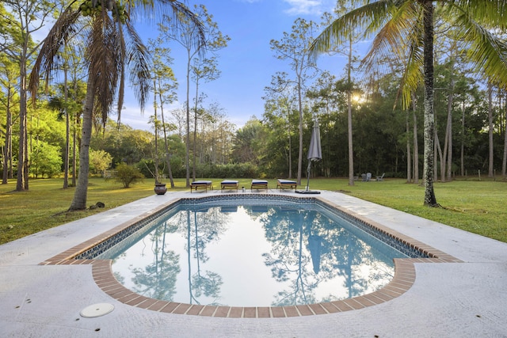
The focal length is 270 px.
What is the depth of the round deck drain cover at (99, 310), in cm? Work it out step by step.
Edges: (79, 313), (114, 306)
Physical span ≈ 30.1 cm
Apparent span = √((114 − 79)² + (313 − 306)²) = 36 px
Depth = focal length × physical span / apparent span = 270 × 30.1 / 36 = 225.8 cm
